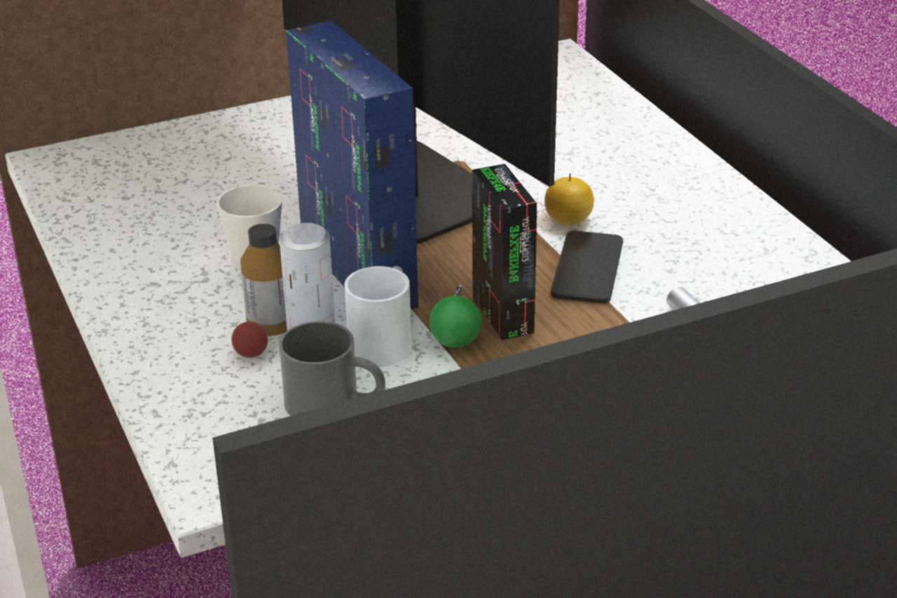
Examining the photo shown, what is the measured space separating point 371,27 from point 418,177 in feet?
0.73

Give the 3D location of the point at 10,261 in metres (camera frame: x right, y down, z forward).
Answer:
(-0.923, -0.079, 3.292)

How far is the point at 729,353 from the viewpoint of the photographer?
4.150 feet

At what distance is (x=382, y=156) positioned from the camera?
64.92 inches

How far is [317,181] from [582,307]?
0.34 m

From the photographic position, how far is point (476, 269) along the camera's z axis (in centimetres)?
175.7

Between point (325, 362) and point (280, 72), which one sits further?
point (280, 72)

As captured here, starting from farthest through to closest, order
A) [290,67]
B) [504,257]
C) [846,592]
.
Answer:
[290,67], [504,257], [846,592]

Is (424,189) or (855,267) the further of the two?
(424,189)

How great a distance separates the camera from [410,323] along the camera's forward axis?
1689mm

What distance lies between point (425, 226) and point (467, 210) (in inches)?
2.52

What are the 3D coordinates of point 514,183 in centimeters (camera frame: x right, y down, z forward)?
(7.1, -12.4, 167.2)

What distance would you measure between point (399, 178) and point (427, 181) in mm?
326

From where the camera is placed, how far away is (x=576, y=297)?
5.839 feet

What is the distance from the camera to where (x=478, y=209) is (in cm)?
170.6

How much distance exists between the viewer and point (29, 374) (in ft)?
9.70

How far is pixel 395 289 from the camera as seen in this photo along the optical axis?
1699mm
